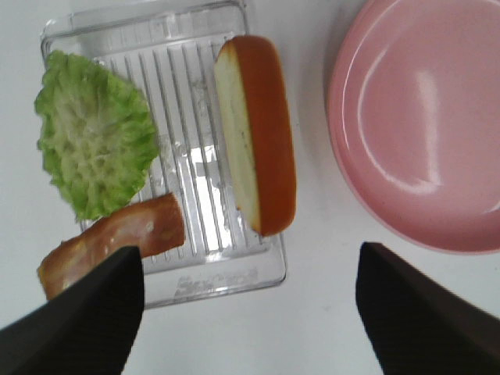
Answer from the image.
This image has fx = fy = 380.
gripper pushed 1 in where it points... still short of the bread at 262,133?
yes

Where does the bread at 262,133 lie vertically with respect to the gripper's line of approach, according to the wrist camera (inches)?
1.1 up

